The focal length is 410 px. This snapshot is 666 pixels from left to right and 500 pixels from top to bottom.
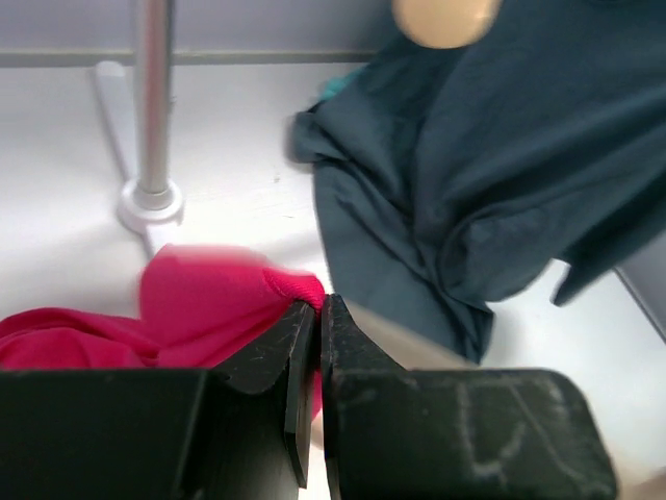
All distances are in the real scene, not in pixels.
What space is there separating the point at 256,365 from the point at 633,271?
729 mm

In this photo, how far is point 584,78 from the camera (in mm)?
329

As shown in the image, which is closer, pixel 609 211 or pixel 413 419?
pixel 413 419

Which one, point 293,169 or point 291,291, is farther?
point 293,169

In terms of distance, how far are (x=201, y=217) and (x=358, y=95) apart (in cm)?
25.4

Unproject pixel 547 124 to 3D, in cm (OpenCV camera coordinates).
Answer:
(18.5, -11.4, 35.2)

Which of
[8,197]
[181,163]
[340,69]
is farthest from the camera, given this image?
[340,69]

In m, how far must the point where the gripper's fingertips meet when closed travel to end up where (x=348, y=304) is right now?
0.282

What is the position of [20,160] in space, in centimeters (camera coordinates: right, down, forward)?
(-30.4, -9.1, 38.8)

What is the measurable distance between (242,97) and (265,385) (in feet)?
1.715

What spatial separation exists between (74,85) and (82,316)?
311 millimetres

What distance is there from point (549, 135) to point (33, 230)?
46.2cm

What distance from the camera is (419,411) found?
0.031 meters

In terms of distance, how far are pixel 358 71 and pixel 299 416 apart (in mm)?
574

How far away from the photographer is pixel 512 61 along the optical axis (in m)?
0.394

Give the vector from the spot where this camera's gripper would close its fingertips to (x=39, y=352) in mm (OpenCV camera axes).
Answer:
(-188, 47, 114)

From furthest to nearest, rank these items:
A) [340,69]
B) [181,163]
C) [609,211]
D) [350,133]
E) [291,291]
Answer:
[340,69] > [350,133] > [181,163] > [609,211] > [291,291]

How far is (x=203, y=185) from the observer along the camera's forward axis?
0.443m

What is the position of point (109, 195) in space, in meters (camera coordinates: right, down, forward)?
(-0.225, -0.060, 0.402)

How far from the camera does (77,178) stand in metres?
0.399

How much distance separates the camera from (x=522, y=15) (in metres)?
0.391

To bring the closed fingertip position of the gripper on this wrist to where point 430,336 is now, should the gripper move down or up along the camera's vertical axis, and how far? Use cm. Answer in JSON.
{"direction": "down", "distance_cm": 7.2}

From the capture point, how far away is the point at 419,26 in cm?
12.0

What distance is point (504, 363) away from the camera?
46.8 cm

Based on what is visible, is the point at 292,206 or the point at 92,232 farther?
the point at 292,206

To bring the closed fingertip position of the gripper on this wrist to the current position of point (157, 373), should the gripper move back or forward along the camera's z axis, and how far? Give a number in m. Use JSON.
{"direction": "back", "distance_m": 0.116}

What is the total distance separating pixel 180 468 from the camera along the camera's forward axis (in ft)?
0.107
